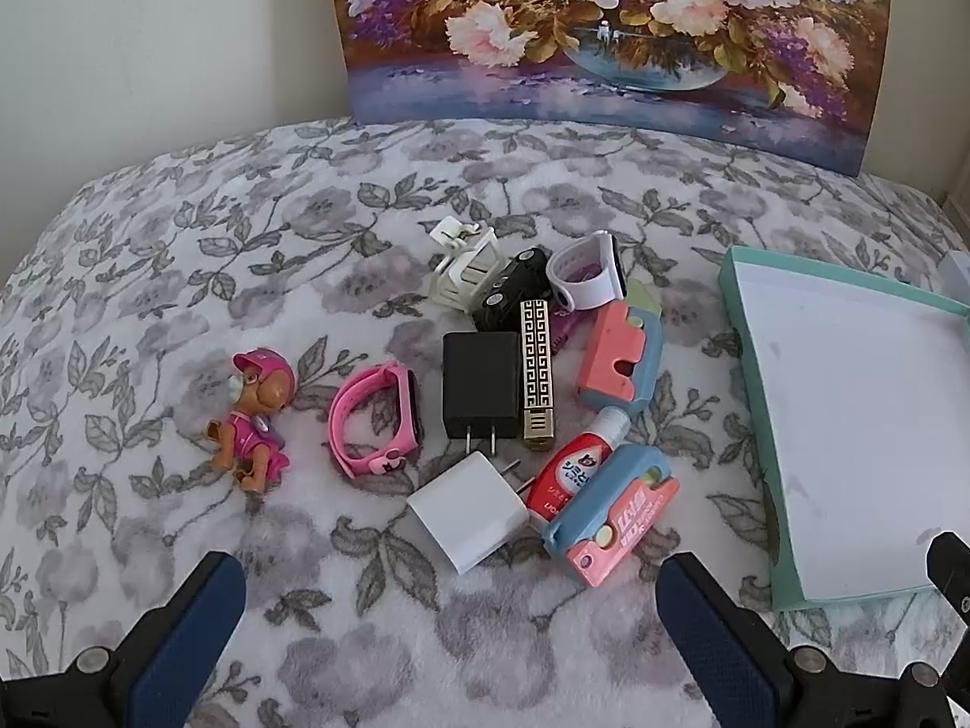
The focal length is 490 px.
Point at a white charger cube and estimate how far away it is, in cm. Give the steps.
Position in the image: (468, 523)
Endpoints: (432, 538), (508, 482)
Size in pixels = √((508 - 432)² + (538 - 482)²) = 94 px
True size ≈ 4.3 cm
Distance from the camera = focal length · true size / size in pixels = 490 · 4.3 / 94 = 22.4 cm
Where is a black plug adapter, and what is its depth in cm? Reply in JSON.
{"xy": [480, 384], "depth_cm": 24.7}
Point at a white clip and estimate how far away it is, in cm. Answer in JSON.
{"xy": [462, 266], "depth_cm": 28.8}
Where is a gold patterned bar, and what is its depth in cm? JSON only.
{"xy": [535, 381], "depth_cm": 24.9}
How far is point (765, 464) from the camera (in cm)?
21.8
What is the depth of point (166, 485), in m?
0.27
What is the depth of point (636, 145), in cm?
39.6
